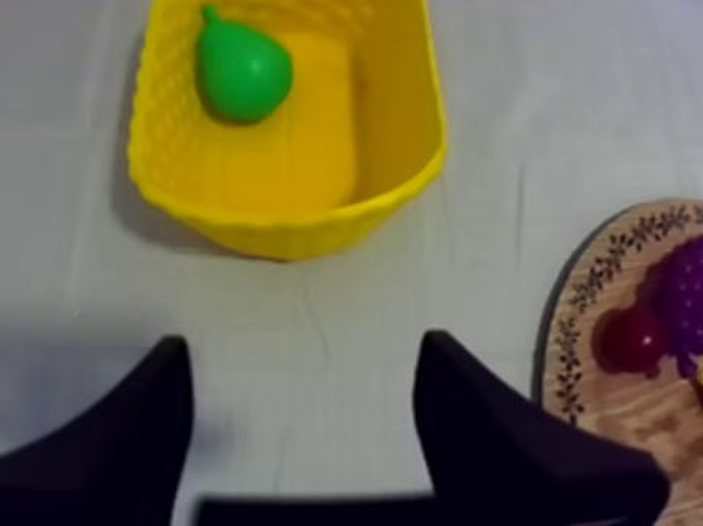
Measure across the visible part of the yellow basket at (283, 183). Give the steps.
Real span ≈ 19.3 cm
Edges: (135, 112), (441, 112)
Span in pixels = 441 − 135 = 306 px
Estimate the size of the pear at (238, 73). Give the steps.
Real span ≈ 7.4 cm
Edges: (198, 53), (285, 97)
Span in pixels = √((285 − 198)² + (97 − 53)²) = 97 px
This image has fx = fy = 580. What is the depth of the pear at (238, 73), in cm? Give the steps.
Distance from the camera = focal length × real span / span in pixels = 580 × 7.4 / 97 = 44.2 cm
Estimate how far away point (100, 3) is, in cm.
50.0
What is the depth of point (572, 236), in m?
0.438
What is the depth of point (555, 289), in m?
0.425
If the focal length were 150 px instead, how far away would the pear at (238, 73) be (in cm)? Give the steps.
Distance from the camera = focal length × real span / span in pixels = 150 × 7.4 / 97 = 11.4 cm
